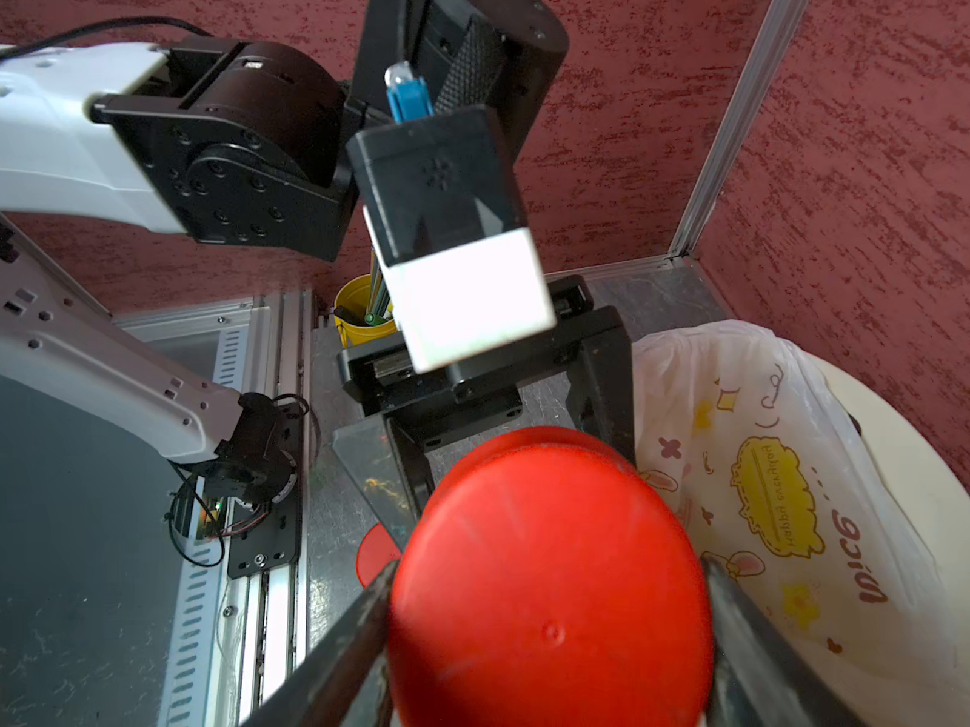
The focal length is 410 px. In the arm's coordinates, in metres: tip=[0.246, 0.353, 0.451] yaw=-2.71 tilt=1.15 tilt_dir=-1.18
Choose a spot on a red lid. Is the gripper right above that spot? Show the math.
Red lid: pixel (552, 622)
Where the gripper would land: (546, 588)
Gap right in the image ≈ -0.001 m
Gap up in the image ≈ -0.009 m
Image right, in the arm's axes = (cos(yaw), sin(yaw)) = (cos(-2.71), sin(-2.71)) = (-0.908, -0.418)
Image up, in the arm's axes = (-sin(yaw), cos(yaw)) = (0.418, -0.908)
Move = gap right * image right + gap up * image up = -0.001 * (-0.908, -0.418) + (-0.009) * (0.418, -0.908) = (-0.003, 0.009) m
Target = tip + move = (0.246, 0.353) + (-0.003, 0.009) = (0.243, 0.362) m
Length of the move = sqrt((-0.003)^2 + 0.009^2) = 0.009 m
Lined up (within 0.02 m)? 0.009 < 0.02, so yes
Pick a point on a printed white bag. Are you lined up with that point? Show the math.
Printed white bag: pixel (750, 450)
Where the gripper would land: (546, 588)
Gap right in the image ≈ 0.202 m
Gap up in the image ≈ 0.147 m
Image right, in the arm's axes = (cos(yaw), sin(yaw)) = (cos(-2.71), sin(-2.71)) = (-0.908, -0.418)
Image up, in the arm's axes = (-sin(yaw), cos(yaw)) = (0.418, -0.908)
Move = gap right * image right + gap up * image up = 0.202 * (-0.908, -0.418) + 0.147 * (0.418, -0.908) = (-0.122, -0.218) m
Target = tip + move = (0.246, 0.353) + (-0.122, -0.218) = (0.124, 0.135) m
Length of the move = sqrt((-0.122)^2 + (-0.218)^2) = 0.250 m
Lined up (within 0.02 m)? 0.250 >= 0.02, so no
